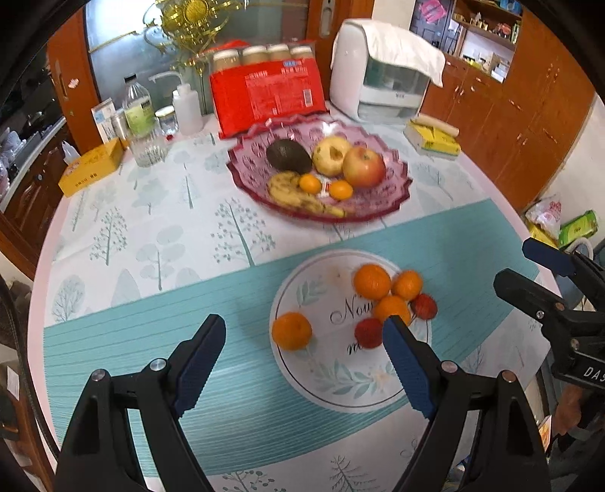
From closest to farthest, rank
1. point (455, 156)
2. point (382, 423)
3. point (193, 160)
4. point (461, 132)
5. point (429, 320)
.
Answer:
point (382, 423) < point (429, 320) < point (193, 160) < point (455, 156) < point (461, 132)

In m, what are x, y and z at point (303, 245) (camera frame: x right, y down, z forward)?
(0.003, -0.015, 0.313)

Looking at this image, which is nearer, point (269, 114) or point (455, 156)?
point (269, 114)

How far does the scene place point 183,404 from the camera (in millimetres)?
62

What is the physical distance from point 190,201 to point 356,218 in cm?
26.4

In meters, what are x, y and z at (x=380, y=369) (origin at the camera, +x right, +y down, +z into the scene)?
(0.090, 0.128, 0.232)

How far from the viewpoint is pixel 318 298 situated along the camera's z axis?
10.84 inches

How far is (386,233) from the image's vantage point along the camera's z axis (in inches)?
13.30

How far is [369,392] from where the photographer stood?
0.218 meters

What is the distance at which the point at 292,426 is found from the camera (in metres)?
0.194

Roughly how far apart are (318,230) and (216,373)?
0.229m

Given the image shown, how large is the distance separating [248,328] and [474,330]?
12.45 inches

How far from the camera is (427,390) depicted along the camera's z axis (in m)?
0.062

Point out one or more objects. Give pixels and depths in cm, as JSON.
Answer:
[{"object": "lone orange", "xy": [291, 330], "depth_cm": 21.9}, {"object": "white plate", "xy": [340, 382], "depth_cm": 22.3}, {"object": "worktop", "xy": [151, 227], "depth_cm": 31.2}]

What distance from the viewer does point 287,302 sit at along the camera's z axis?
0.269 metres

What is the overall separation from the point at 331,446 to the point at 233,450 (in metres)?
0.102

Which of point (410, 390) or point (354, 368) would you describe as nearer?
point (410, 390)

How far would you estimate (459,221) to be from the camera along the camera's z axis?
37.3cm
